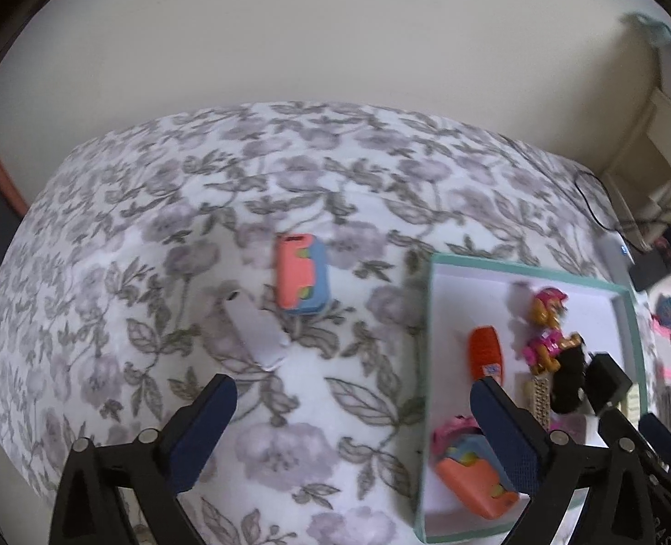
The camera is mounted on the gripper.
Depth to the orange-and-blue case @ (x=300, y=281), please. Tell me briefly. Somewhere near 8.9 inches.
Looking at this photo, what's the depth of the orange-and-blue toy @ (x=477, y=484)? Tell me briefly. Looks like 5.0 inches.
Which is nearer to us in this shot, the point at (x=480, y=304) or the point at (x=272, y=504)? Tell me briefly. The point at (x=272, y=504) is closer.
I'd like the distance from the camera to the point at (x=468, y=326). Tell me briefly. The depth is 8.7 inches.
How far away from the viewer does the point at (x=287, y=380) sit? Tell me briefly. Somewhere near 8.1 inches.
